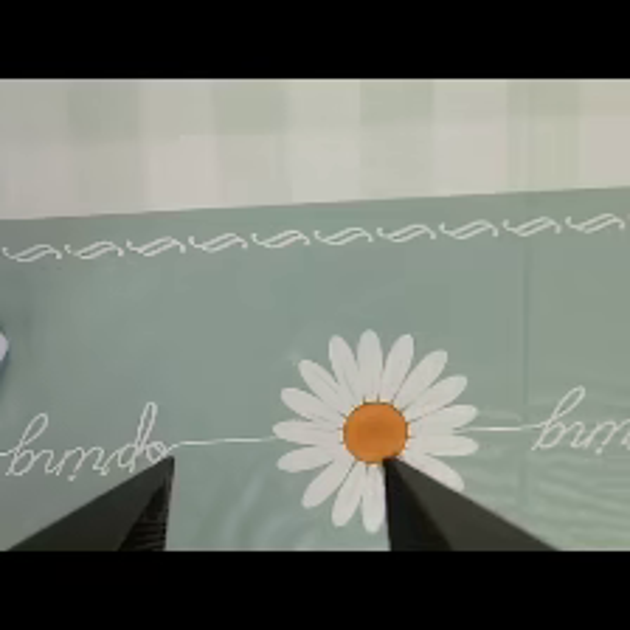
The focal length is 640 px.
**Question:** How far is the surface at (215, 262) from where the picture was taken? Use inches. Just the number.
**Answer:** 14.6

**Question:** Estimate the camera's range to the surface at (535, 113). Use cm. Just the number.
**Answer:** 35.9

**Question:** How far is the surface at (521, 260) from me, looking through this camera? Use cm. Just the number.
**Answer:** 37.4

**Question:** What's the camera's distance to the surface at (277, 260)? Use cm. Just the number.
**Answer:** 37.2

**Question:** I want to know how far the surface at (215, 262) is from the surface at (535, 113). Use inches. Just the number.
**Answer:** 7.8

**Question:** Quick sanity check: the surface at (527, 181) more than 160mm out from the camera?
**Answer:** yes

